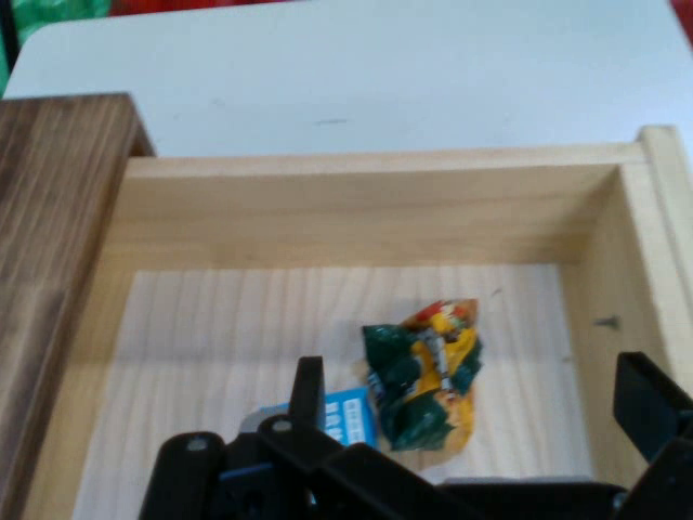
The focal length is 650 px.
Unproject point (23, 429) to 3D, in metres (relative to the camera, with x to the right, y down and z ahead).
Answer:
(-0.124, 0.065, 0.254)

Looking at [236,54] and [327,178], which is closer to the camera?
[327,178]

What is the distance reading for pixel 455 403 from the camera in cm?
30.7

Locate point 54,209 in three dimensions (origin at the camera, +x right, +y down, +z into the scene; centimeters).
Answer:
(-13.9, -2.4, 31.5)

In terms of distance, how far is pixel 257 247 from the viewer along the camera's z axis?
399mm

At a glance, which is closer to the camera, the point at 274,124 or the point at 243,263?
the point at 243,263

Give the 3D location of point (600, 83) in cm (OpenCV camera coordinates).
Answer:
(19.8, -13.7, 51.6)

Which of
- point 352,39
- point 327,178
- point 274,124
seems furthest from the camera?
point 352,39

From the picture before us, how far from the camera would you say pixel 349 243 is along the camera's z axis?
392 millimetres

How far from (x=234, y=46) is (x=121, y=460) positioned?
0.38 m

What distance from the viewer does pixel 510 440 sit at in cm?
34.3

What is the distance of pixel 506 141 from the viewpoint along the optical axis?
490 millimetres

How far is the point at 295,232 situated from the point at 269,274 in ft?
0.14

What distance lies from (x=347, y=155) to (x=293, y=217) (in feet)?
0.17

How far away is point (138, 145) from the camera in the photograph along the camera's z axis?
1.184ft

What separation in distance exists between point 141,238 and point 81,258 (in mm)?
99

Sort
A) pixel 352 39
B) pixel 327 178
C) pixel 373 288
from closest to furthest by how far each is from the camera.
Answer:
pixel 327 178 < pixel 373 288 < pixel 352 39

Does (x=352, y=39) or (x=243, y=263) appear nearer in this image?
(x=243, y=263)

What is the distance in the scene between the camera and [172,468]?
0.372 feet

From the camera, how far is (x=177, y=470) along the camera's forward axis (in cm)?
11.3

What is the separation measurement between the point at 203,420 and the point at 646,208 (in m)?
0.25

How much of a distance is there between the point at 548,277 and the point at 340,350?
0.13 m

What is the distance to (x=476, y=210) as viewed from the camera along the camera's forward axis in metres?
0.36
